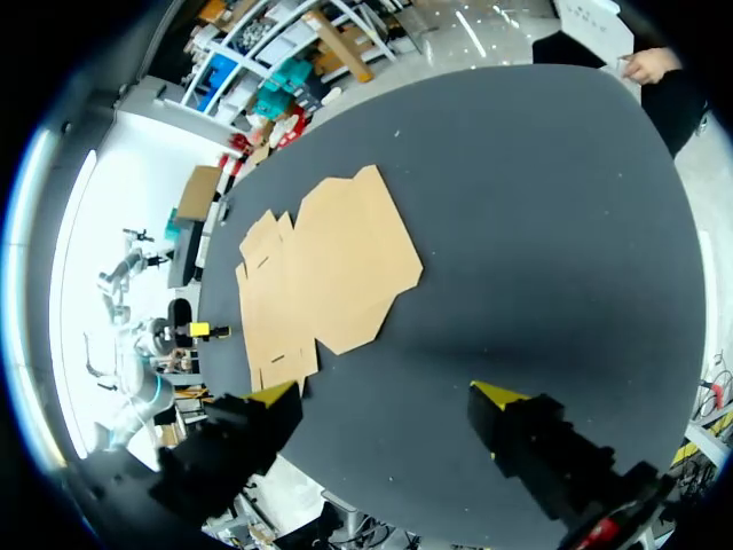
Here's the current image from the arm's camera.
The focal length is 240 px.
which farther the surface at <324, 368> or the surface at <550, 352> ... the surface at <324, 368>
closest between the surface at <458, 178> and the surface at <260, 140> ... the surface at <458, 178>
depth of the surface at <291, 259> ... 37.9 cm
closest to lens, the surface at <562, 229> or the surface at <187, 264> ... the surface at <562, 229>
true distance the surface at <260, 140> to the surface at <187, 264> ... 213.8 cm
